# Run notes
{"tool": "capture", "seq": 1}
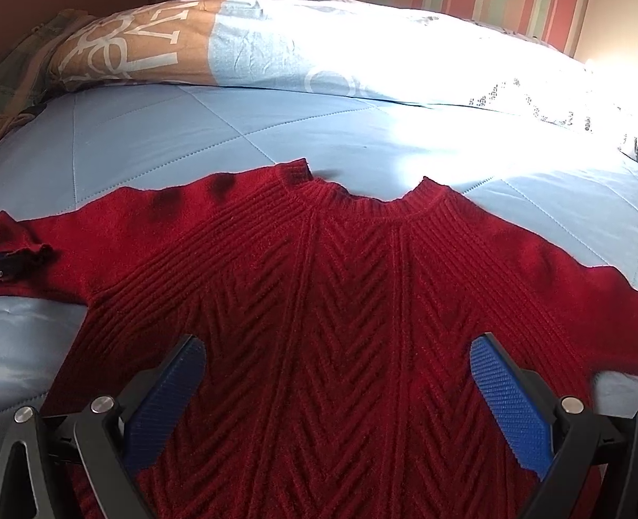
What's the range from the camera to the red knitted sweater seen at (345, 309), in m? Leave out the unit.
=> 0.239
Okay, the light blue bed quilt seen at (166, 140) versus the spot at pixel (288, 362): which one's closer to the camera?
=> spot at pixel (288, 362)
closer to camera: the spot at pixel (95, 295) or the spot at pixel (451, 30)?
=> spot at pixel (95, 295)
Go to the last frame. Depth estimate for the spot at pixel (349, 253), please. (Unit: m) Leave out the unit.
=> 0.274
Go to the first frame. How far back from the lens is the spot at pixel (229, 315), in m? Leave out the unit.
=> 0.229
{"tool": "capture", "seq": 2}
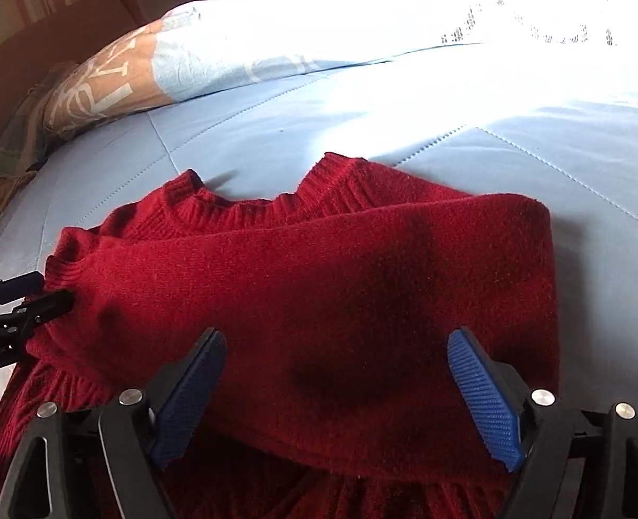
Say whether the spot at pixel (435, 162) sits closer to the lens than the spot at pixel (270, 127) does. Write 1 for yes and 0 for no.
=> 1
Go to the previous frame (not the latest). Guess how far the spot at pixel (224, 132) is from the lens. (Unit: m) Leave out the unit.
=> 0.430
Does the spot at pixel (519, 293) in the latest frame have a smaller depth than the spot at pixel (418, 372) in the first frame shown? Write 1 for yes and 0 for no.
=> 1
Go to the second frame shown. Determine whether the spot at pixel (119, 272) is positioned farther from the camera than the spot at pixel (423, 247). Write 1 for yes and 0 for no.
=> 1
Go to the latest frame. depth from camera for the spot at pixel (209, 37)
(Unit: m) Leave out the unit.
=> 0.440
